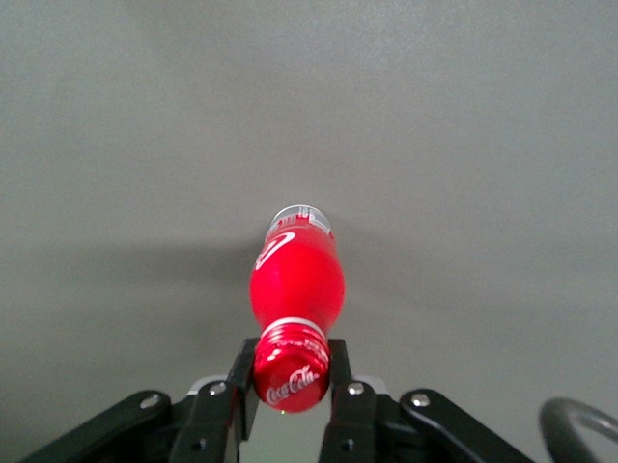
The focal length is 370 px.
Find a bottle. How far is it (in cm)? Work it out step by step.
Position in the image: (296, 284)
Edge pixels: (253, 309), (341, 309)
Size in pixels = 341 - 253 = 88 px
Physical size ≈ 4.1 cm
Depth = focal length * physical size / size in pixels = 370 * 4.1 / 88 = 17.2 cm
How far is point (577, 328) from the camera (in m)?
0.33
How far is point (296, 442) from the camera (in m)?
0.35
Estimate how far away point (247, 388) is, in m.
0.12
